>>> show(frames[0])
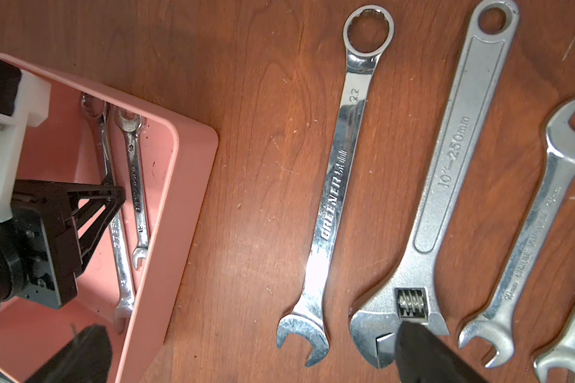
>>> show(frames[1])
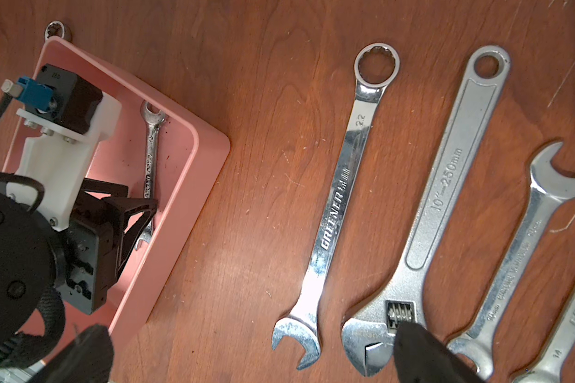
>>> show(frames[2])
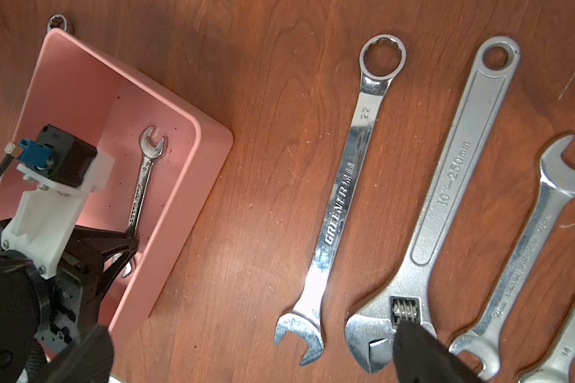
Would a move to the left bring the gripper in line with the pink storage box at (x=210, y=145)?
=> yes
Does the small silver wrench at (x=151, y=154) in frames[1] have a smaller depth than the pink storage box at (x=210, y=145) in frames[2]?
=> no
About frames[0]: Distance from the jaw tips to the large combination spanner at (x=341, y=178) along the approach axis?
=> ~13.6 cm
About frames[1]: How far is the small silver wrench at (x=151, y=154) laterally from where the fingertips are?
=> 10.9 cm to the left
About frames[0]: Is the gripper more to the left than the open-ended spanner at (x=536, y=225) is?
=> yes
